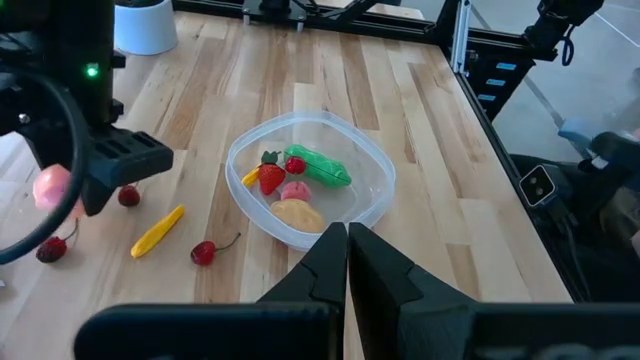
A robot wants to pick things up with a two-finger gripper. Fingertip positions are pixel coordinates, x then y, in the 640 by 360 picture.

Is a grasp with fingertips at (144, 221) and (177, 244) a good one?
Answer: Yes

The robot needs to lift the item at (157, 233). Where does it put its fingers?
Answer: [[149, 224], [173, 240]]

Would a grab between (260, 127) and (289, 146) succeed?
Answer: Yes

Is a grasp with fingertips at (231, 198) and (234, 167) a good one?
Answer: No

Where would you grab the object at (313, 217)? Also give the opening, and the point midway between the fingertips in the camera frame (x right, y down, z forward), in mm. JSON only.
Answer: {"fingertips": [[221, 190], [247, 185]], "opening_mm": 30, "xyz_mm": [-100, 6, 369]}

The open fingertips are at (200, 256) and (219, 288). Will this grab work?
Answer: No

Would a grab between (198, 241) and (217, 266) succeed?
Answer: Yes

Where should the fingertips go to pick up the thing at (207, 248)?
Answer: [[194, 241], [216, 270]]

